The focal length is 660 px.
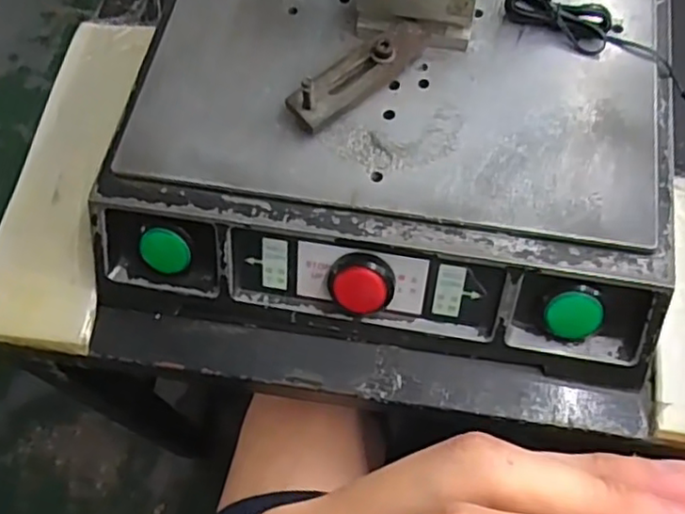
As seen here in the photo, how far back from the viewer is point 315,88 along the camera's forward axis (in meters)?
0.43

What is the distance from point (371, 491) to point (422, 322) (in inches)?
12.22

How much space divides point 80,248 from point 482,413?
318mm

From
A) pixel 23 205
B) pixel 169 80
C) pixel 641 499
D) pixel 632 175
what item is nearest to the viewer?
pixel 641 499

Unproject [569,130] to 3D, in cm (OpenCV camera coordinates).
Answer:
(15.0, -8.4, 43.6)

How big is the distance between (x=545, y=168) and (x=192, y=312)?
0.27 meters

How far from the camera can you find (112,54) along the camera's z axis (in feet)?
1.86

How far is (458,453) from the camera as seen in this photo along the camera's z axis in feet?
0.48

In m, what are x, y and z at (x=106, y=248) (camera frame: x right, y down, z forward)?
(-0.164, -0.006, 0.460)

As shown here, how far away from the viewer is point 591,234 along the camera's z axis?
0.41 m

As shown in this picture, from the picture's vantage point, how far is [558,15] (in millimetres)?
456

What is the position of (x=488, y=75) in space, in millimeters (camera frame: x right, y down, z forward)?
(100, -124, 453)

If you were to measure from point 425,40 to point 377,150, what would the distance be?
83 millimetres

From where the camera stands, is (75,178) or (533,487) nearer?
(533,487)

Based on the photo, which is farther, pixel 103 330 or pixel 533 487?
pixel 103 330

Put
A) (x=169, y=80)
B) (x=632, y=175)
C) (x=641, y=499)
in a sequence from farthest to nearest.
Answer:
1. (x=169, y=80)
2. (x=632, y=175)
3. (x=641, y=499)

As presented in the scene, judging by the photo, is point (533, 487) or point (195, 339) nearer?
point (533, 487)

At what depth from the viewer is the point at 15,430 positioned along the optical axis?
1.11 m

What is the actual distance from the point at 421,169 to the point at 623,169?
129 mm

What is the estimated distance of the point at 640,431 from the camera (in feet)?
1.43

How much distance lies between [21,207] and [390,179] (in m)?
0.29

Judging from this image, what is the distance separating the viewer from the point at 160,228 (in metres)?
0.45

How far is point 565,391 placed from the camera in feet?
1.47
